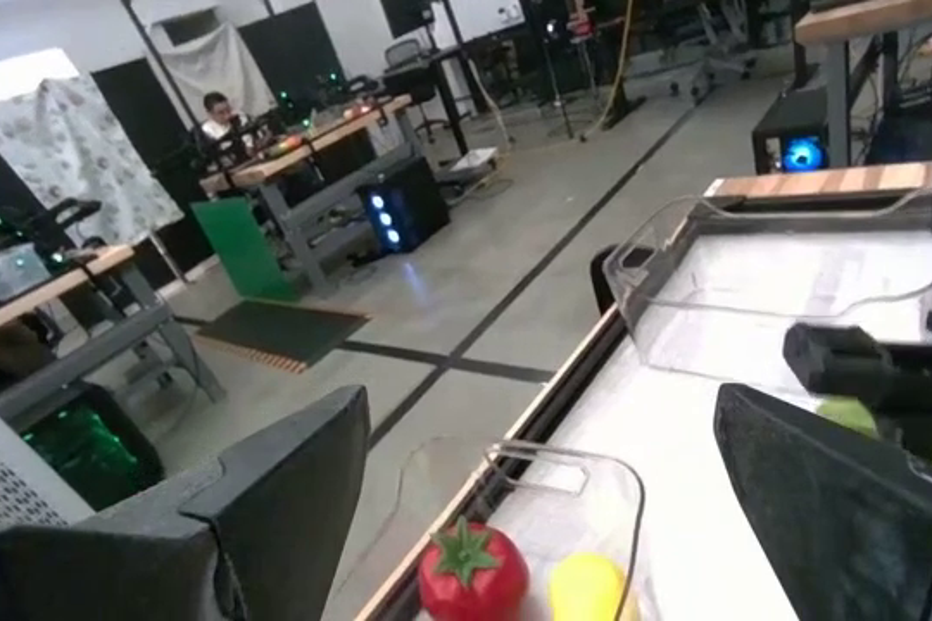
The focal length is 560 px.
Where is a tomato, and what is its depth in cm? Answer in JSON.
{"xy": [475, 577], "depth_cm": 34.0}
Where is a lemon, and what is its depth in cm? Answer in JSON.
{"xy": [585, 577], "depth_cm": 32.7}
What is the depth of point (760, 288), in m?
0.599
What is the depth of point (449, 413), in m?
1.997
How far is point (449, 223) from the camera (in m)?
3.780
